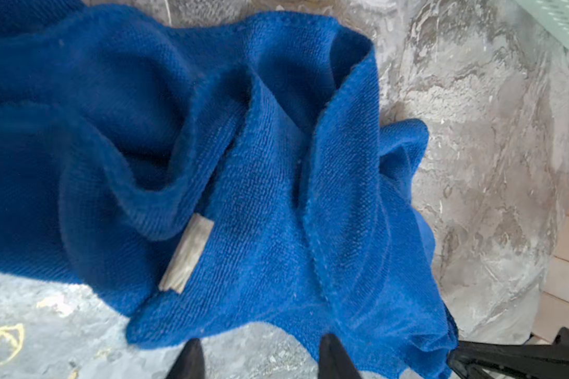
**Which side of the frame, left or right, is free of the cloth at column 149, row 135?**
right

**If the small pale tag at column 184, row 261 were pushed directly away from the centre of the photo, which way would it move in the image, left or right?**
left

